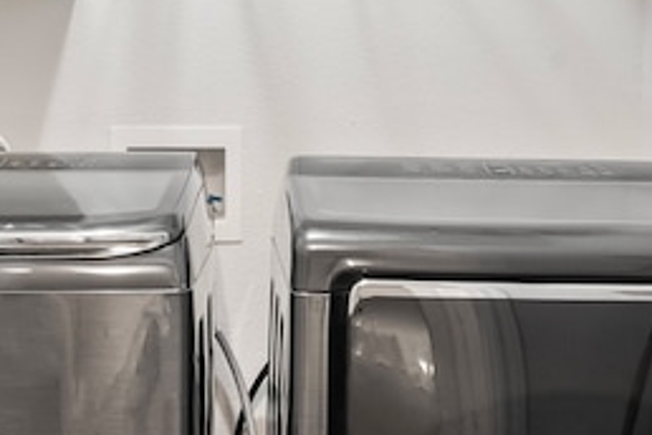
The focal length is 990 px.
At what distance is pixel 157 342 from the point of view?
0.92 metres

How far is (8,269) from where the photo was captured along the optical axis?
0.91m

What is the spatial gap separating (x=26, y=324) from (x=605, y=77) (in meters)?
1.06

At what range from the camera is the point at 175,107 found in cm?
154

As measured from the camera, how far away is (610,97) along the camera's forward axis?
1616 mm

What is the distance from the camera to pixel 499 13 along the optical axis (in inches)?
62.3

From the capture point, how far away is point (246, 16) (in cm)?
154

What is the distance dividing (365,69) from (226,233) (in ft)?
1.12

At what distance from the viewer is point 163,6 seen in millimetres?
1527

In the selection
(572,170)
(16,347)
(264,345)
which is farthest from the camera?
(264,345)

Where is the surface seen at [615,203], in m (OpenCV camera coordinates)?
(0.30, -0.02, 1.08)

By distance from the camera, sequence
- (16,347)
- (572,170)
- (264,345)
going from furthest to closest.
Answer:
(264,345) > (572,170) > (16,347)

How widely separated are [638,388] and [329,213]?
1.05ft

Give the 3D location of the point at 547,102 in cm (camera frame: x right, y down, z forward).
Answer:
(35, -18, 161)

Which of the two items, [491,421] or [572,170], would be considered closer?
[491,421]

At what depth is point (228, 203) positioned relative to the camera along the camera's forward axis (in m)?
1.55

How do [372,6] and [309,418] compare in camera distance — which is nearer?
[309,418]

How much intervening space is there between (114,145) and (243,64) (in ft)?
0.79

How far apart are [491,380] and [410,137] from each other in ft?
2.31

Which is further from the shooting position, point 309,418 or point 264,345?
point 264,345

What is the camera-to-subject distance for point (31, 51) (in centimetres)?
151

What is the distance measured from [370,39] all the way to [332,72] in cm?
8

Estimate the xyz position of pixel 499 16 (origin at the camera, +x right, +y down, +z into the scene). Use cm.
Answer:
(27, -32, 158)
